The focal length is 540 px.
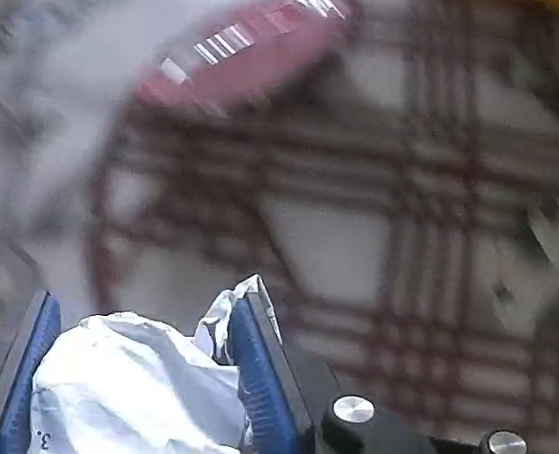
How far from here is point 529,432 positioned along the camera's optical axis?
23.9 cm

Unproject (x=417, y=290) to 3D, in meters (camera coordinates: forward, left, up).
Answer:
(0.285, -0.076, -0.035)

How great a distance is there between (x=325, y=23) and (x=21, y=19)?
306 mm

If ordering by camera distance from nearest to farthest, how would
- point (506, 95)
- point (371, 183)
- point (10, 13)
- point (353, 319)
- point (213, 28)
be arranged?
point (353, 319)
point (371, 183)
point (506, 95)
point (213, 28)
point (10, 13)

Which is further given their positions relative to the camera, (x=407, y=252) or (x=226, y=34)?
(x=226, y=34)

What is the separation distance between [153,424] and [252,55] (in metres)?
0.280

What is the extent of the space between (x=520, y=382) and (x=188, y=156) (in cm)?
24.4

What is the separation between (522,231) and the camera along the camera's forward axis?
0.978 feet

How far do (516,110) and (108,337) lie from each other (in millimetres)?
331

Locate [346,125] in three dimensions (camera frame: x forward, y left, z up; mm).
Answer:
(346, -46, 65)

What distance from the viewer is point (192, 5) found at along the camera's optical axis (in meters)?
0.429

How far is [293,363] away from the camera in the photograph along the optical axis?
0.314 ft

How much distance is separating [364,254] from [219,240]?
0.276 ft

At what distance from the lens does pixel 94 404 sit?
9.0 cm

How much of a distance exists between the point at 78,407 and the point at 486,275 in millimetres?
250

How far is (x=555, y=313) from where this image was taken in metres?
0.271

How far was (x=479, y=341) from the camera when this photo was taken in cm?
26.7

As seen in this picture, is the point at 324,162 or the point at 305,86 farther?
the point at 305,86

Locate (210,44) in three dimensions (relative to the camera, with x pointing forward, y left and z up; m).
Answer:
(0.340, 0.043, 0.121)

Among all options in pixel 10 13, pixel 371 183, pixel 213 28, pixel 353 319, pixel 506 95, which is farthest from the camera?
pixel 10 13

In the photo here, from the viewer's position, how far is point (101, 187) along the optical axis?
1.090ft

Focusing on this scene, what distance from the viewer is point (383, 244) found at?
0.987 ft

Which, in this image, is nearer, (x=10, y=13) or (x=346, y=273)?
(x=346, y=273)
